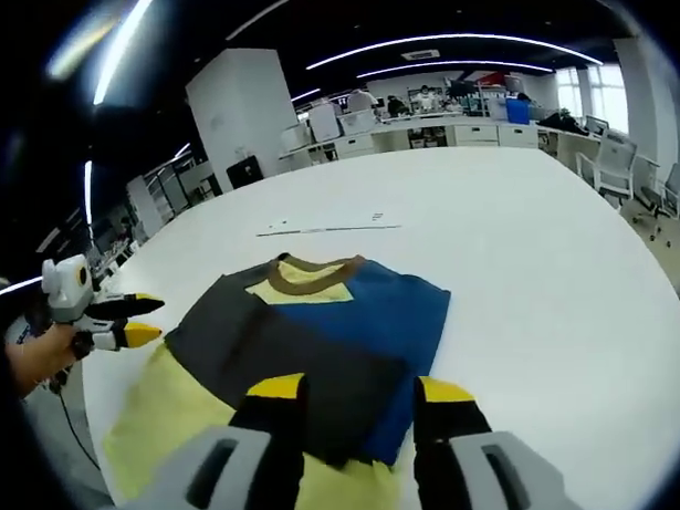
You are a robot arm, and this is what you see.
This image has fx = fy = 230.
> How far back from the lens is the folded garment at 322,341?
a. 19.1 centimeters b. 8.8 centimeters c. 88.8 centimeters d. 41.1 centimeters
a
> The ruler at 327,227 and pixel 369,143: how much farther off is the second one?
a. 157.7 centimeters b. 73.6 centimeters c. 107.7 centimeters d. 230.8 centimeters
a
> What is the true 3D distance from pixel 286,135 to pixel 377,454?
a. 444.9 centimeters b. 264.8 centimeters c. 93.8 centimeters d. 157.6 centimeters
b
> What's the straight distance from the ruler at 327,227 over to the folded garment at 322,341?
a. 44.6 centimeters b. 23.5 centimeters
b
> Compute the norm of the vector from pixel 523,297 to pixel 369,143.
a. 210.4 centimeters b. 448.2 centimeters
a
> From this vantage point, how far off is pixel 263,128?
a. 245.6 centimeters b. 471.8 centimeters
a
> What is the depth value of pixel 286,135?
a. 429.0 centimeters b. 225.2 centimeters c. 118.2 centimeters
b
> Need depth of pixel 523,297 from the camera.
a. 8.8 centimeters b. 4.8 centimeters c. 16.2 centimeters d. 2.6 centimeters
c
